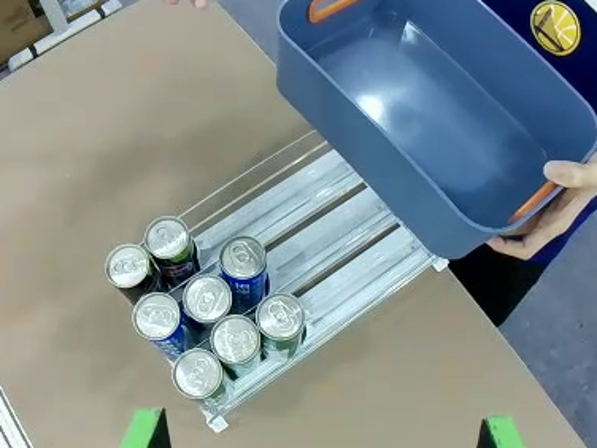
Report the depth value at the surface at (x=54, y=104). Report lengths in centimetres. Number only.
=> 86.1
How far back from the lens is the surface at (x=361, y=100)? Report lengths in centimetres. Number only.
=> 58.1
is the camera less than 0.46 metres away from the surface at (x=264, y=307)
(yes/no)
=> No
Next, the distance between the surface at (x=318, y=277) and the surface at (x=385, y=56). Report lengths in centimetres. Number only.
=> 30.1
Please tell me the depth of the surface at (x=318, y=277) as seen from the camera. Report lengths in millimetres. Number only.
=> 750
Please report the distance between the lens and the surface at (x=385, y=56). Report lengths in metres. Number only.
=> 0.602
